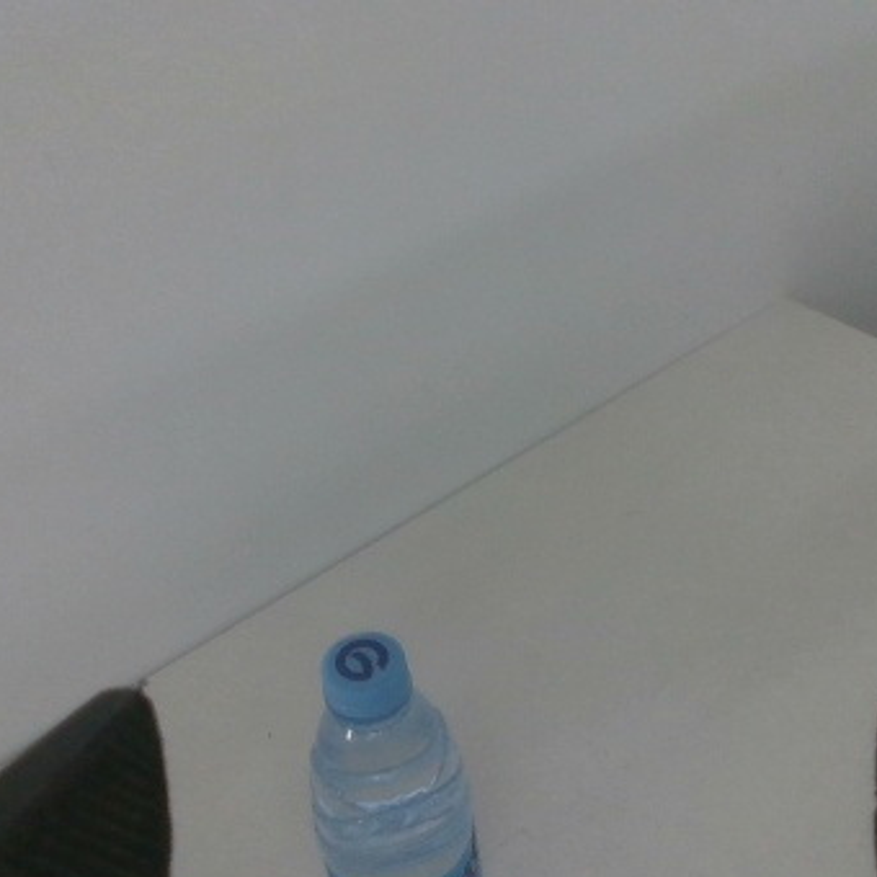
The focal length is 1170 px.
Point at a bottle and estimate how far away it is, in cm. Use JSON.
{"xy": [393, 813], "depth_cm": 43.1}
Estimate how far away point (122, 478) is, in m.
0.57
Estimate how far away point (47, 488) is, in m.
0.55
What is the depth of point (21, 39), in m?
0.46
